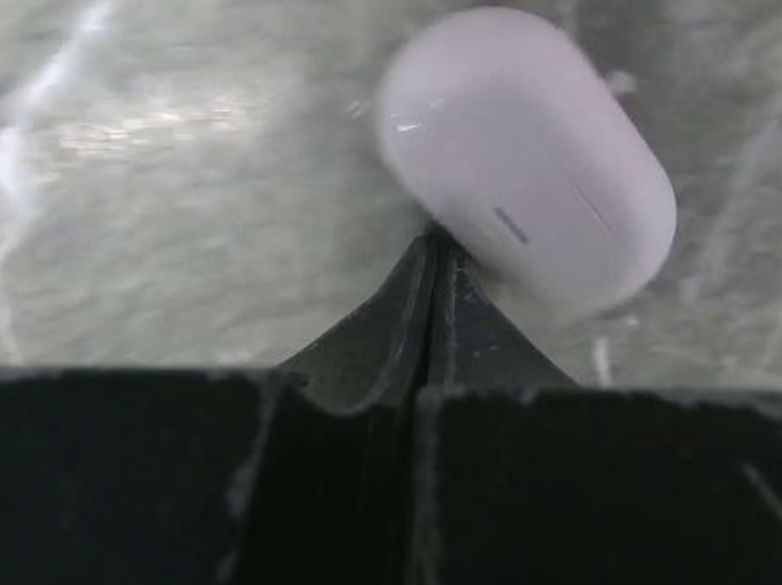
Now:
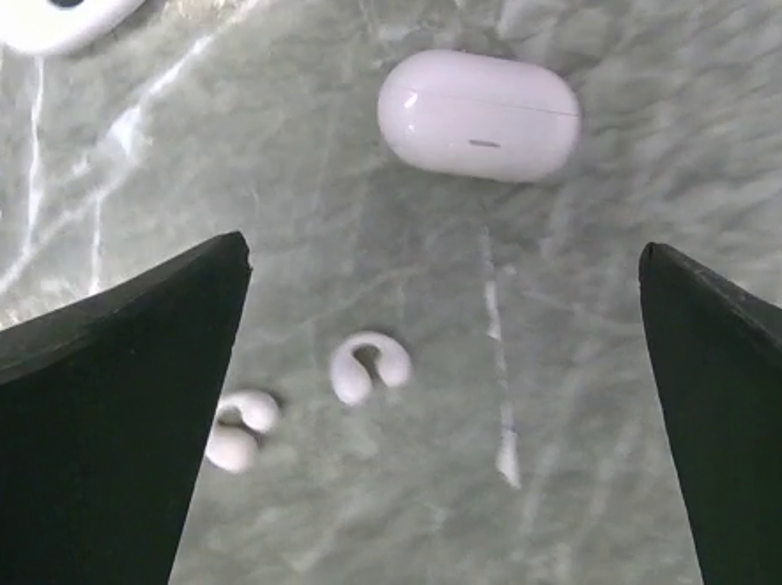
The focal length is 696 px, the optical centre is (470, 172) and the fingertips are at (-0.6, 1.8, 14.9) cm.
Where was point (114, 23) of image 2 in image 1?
out of view
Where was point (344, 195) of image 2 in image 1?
[374, 237]
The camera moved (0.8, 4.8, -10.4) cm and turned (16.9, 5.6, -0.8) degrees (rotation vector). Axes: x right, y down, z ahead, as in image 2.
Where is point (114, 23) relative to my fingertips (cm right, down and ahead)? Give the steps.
Same point in image 1: out of view, so can't triangulate
Depth by eye ~ 20.4 cm
Right of the camera ~ -10.6 cm
Down from the camera ~ -4.4 cm
From the fingertips = (right, down, depth) - fingertips = (-10.6, -4.4, 20.4) - (-0.6, 1.8, 14.9) = (-10.0, -6.2, 5.5) cm
Between the fingers? no
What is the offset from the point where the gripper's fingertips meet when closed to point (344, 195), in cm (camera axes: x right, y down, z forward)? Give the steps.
Same point in image 1: (374, 237)
Lens distortion: small
Without the rotation = (374, 237) rotated by (-16.9, -5.6, 0.8) degrees = (290, 458)
Parallax in y = 458 - 195 = 263 px
Pixels from centre = 458 - 172 = 286 px
Depth = (focal length * move down - pixels from centre * move ahead) / parallax = (696 * 4.8 - 286 * (-10.4)) / 263 = (3340.8 - (-2974.4)) / 263 = 6315.2 / 263 = 24.0 cm
Right of the camera = (x - centre x) * depth / focal length = (344 - 470) * 24.0 / 696 = -4.3 cm
Down from the camera = (y - centre y) * depth / focal length = (195 - 172) * 24.0 / 696 = 0.8 cm
From the fingertips = (right, down, depth) - fingertips = (-4.3, 0.8, 24.0) - (-0.6, 1.8, 14.9) = (-3.7, -1.0, 9.1) cm
Between the fingers? no
